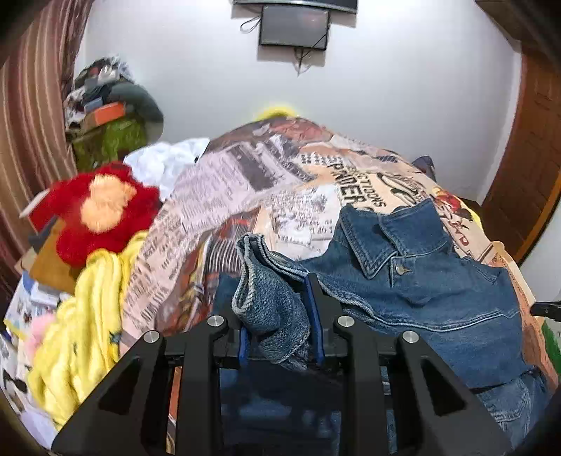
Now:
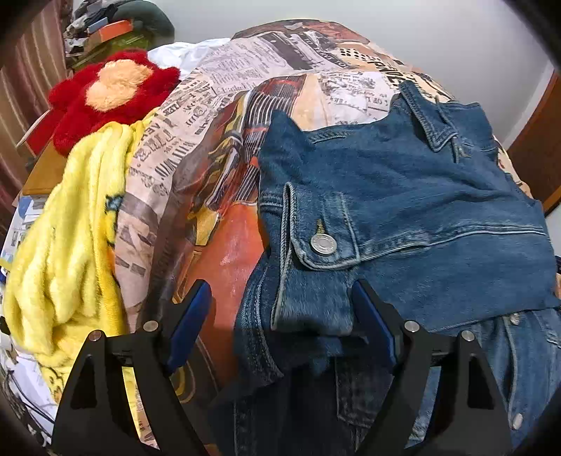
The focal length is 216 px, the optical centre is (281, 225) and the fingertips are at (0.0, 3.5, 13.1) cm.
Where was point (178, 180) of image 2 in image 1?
[158, 322]
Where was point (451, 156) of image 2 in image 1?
[388, 278]
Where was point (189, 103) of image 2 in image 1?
[164, 243]
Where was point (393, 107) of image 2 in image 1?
[332, 239]
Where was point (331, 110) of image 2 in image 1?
[278, 250]
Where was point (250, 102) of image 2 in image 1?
[209, 249]
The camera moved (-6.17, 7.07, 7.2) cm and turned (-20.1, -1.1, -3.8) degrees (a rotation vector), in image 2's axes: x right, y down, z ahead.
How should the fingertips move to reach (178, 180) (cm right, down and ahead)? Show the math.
Same point in image 1: (158, 322)
Lens distortion: too large to triangulate
Depth ≈ 18.0 cm
Right of the camera ≈ -9.5 cm
Down from the camera ≈ -4.2 cm
Offset = (right, down, depth) - fingertips = (-9.5, -4.2, 18.0) - (0.0, 3.5, 13.1) = (-9.5, -7.7, 4.9) cm
Between the fingers? no
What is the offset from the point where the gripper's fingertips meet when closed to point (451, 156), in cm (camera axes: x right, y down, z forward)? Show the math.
Same point in image 1: (388, 278)
Lens distortion: too large to triangulate
Depth ≈ 18.7 cm
Right of the camera ≈ 20.2 cm
Down from the camera ≈ -8.2 cm
Offset = (right, down, depth) - fingertips = (20.2, -8.2, 18.7) - (0.0, 3.5, 13.1) = (20.2, -11.7, 5.6) cm
Between the fingers? no
